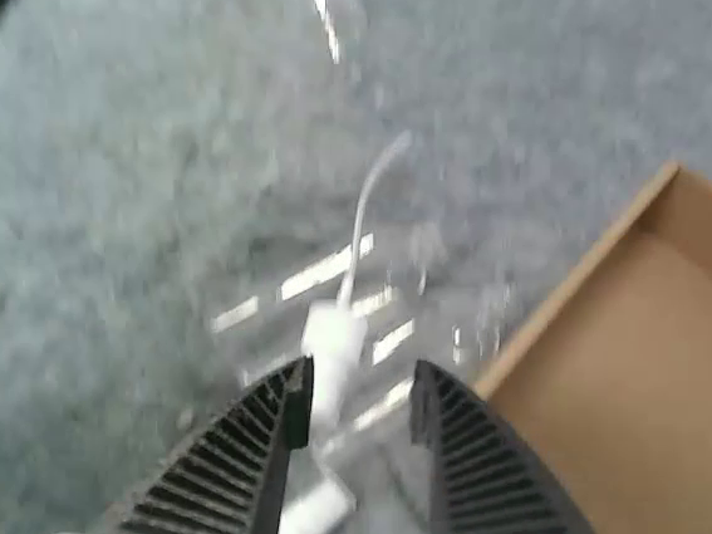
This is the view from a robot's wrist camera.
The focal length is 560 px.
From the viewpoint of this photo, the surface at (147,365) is 10.0 inches away.
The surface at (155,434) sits 9.6 inches from the camera.
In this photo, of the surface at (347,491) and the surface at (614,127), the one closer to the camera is the surface at (347,491).
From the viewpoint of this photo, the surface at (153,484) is 3.4 inches away.
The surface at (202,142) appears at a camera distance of 11.7 inches.
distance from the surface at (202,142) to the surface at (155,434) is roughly 5.7 inches
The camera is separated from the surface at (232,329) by 10.2 inches.
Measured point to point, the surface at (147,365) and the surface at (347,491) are 4.1 inches apart.
